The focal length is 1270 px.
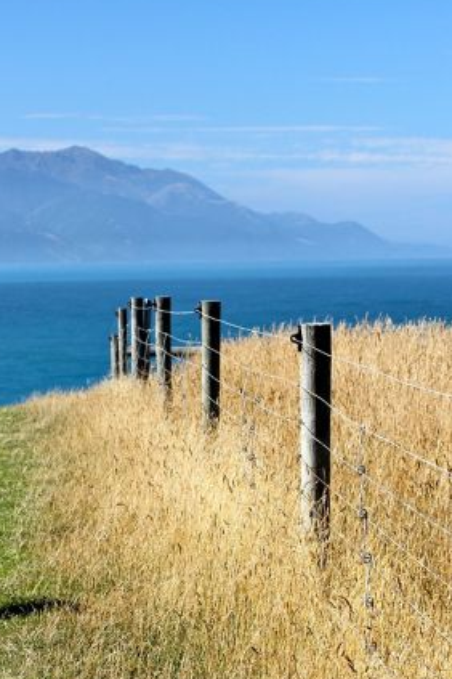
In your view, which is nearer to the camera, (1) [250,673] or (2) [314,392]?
(1) [250,673]

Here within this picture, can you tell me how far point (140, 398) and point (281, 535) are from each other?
8080 millimetres

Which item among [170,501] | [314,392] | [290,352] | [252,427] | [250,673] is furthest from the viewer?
[290,352]

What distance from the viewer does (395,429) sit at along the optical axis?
1063cm

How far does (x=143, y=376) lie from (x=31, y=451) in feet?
9.35

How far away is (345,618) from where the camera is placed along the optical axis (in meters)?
6.32

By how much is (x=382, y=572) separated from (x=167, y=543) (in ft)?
6.97

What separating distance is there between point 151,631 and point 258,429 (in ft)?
14.6

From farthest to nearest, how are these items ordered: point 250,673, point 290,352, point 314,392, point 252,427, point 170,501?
point 290,352 > point 252,427 > point 170,501 > point 314,392 > point 250,673

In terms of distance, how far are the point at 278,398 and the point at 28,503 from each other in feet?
11.2

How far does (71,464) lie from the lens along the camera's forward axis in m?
13.5

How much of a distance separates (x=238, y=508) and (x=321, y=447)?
1.12 metres

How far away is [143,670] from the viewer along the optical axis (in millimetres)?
6596

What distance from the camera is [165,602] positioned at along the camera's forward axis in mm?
7617

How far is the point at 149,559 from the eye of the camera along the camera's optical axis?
27.9 ft

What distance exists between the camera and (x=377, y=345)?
15.9 metres

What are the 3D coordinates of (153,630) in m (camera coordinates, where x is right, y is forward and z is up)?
(-0.41, 7.22, -1.65)

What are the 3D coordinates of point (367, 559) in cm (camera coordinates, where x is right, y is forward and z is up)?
(71, 639, -111)

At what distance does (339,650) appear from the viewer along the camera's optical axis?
233 inches

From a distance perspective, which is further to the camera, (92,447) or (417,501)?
(92,447)

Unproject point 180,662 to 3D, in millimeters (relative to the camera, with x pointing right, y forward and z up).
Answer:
(-241, 6698, -1701)

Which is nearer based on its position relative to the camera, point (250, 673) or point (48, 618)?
point (250, 673)

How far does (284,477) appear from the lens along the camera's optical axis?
29.7ft
